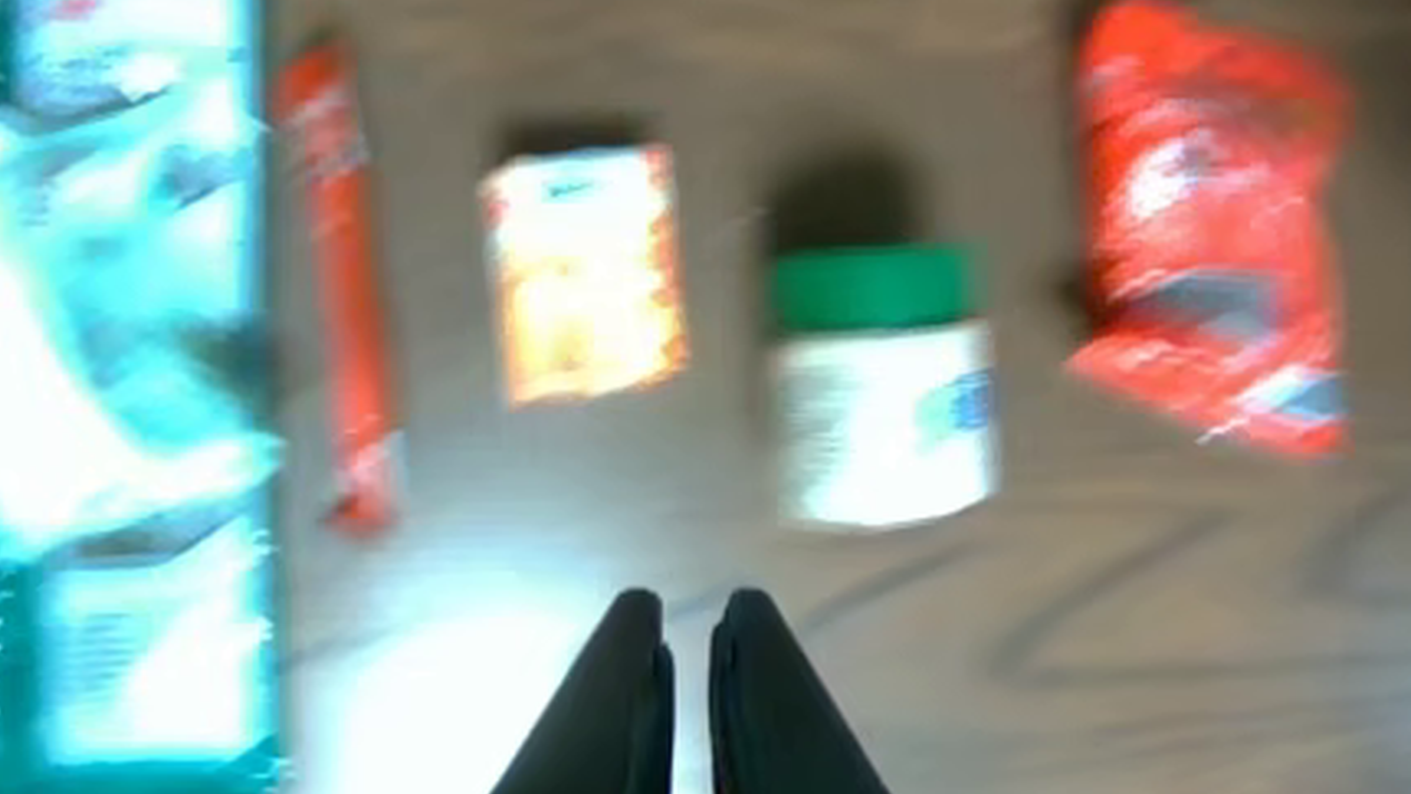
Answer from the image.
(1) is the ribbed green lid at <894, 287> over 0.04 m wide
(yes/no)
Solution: No
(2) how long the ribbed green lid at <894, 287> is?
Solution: I'd guess 0.061 m.
